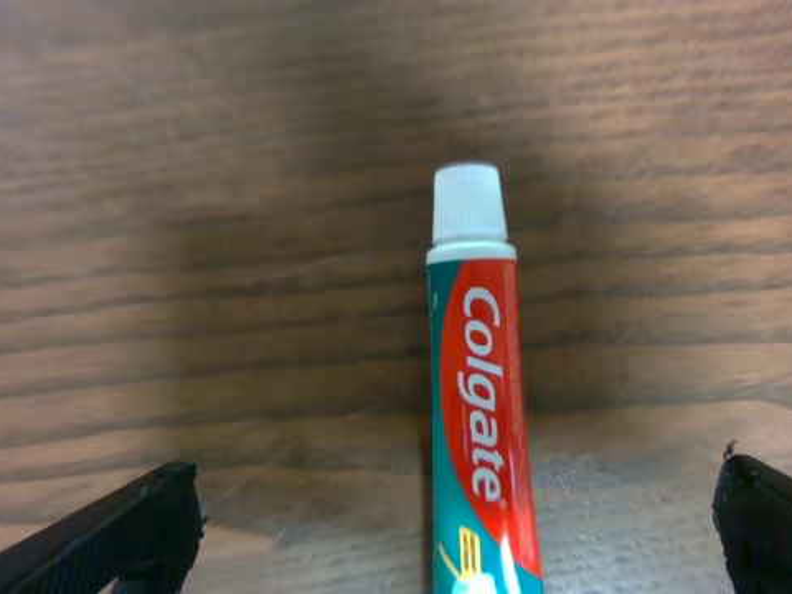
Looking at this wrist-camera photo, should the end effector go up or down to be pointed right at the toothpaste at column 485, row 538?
Down.
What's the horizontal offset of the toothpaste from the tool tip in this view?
Right: 0.9 cm.
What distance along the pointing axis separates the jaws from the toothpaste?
1.3 cm.
